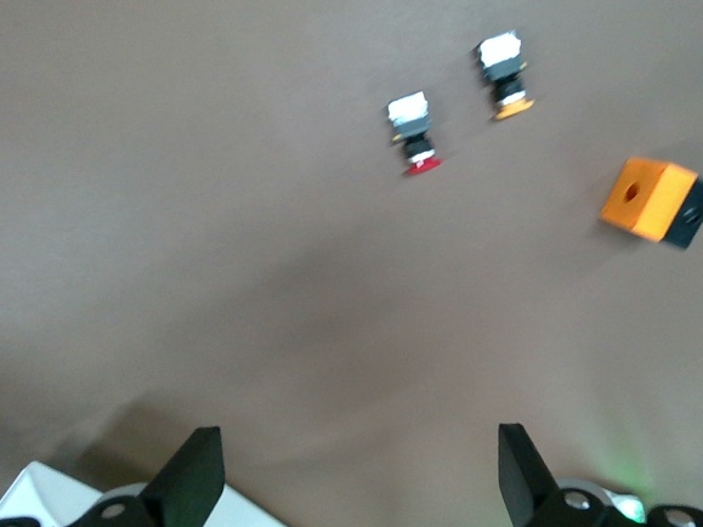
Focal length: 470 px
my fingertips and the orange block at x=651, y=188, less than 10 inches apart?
No.
